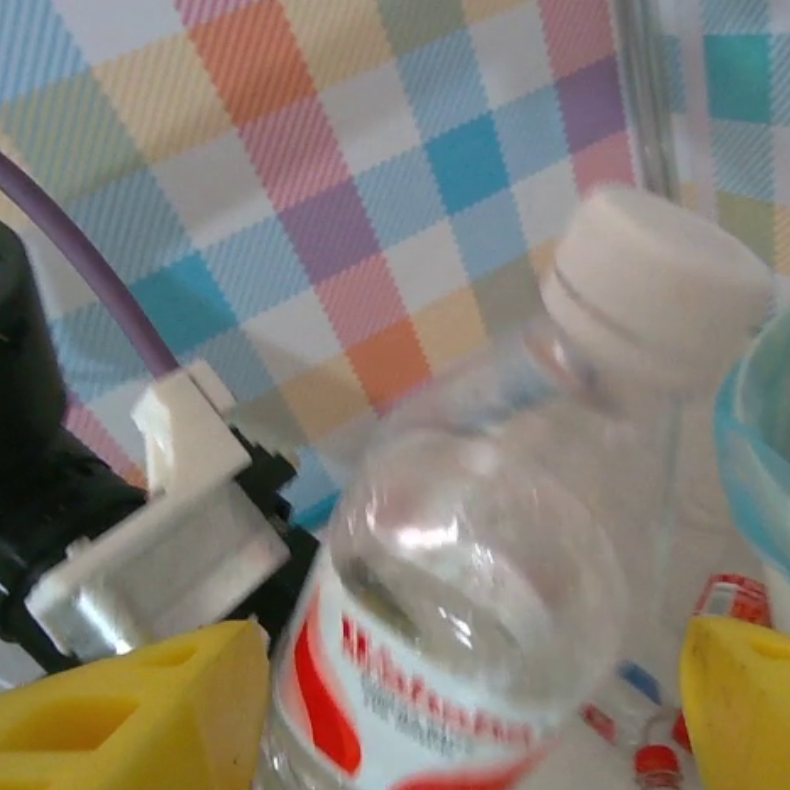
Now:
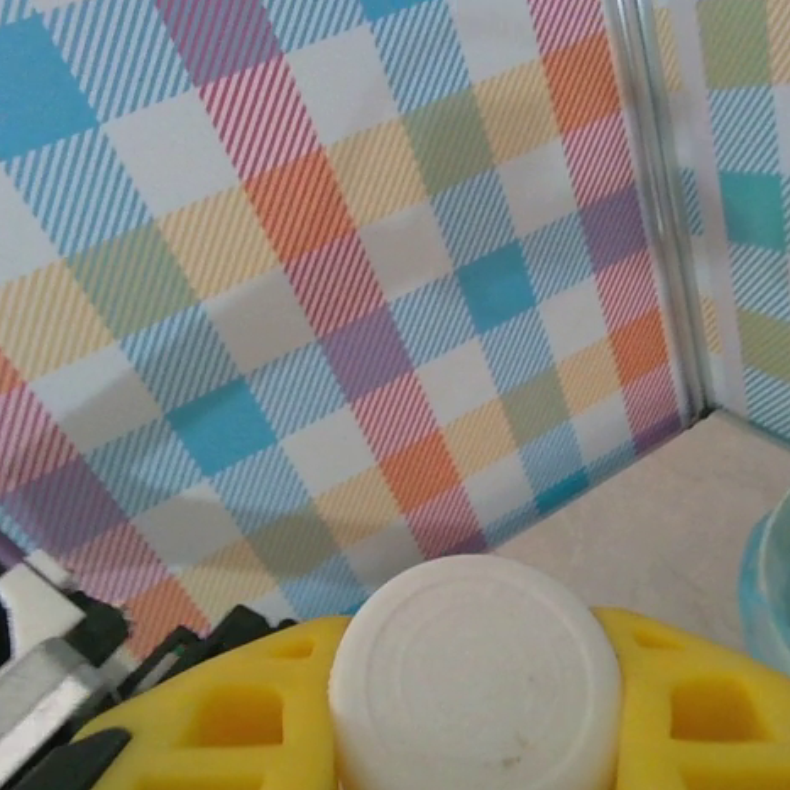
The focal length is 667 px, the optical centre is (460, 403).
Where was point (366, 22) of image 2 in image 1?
out of view
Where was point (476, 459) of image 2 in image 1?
[447, 350]
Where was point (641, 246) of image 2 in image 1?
[620, 126]
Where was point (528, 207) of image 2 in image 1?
[502, 75]
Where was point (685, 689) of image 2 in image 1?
on the gripper
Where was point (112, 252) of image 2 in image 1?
[46, 105]
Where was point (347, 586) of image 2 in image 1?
[316, 479]
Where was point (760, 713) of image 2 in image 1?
on the gripper
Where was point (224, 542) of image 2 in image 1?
hidden
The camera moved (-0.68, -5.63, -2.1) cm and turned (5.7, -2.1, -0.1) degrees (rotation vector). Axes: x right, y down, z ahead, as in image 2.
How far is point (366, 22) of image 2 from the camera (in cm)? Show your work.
Same point in image 1: out of view, so can't triangulate
Depth ≈ 63.2 cm
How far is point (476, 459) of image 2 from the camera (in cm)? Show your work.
Same point in image 1: (447, 350)
Lens distortion: small
With the camera's turn undone = (447, 350) rotated by (-5.7, 2.1, 0.1) degrees = (472, 416)
Parallax in y = 416 - 459 = -43 px
Pixels from centre = 416 - 403 = 13 px
Depth = (focal length * move down - pixels from centre * move ahead) / parallax = (667 * (-5.63) - 13 * (-2.1)) / (-43) = (-3755.21 - (-27.3)) / (-43) = -3727.91 / (-43) = 86.7 cm
